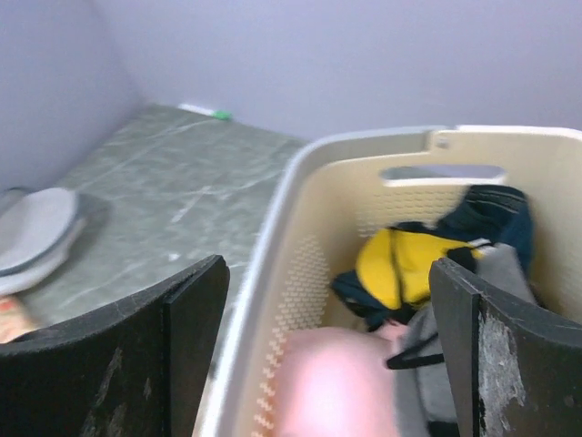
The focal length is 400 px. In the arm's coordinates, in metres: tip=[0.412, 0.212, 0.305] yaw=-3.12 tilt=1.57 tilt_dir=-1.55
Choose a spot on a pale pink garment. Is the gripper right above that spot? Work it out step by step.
Pale pink garment: at (335, 377)
Spot straight below the gripper: (369, 395)
Offset right in the image: about -0.024 m
Offset up in the image: about 0.013 m
Image right, in the arm's axes = (cos(yaw), sin(yaw)) = (cos(-3.12), sin(-3.12)) = (-1.000, -0.022)
Image up, in the arm's axes = (-sin(yaw), cos(yaw)) = (0.022, -1.000)
Move = offset right * image right + offset up * image up = -0.024 * (-1.000, -0.022) + 0.013 * (0.022, -1.000) = (0.024, -0.012) m
New position = tip + move = (0.412, 0.212) + (0.024, -0.012) = (0.436, 0.200) m
Distance to move = sqrt(0.024^2 + (-0.012)^2) = 0.027 m
Lined up (within 0.02 m)? 0.027 >= 0.02, so no
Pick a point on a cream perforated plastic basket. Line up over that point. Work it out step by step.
Cream perforated plastic basket: at (335, 202)
Spot straight below the gripper: (369, 395)
Offset right in the image: about -0.027 m
Offset up in the image: about 0.179 m
Image right, in the arm's axes = (cos(yaw), sin(yaw)) = (cos(-3.12), sin(-3.12)) = (-1.000, -0.022)
Image up, in the arm's axes = (-sin(yaw), cos(yaw)) = (0.022, -1.000)
Move = offset right * image right + offset up * image up = -0.027 * (-1.000, -0.022) + 0.179 * (0.022, -1.000) = (0.031, -0.178) m
New position = tip + move = (0.412, 0.212) + (0.031, -0.178) = (0.443, 0.034) m
Distance to move = sqrt(0.031^2 + (-0.178)^2) = 0.181 m
Lined up before the move (within 0.02 m)? 0.181 >= 0.02, so no
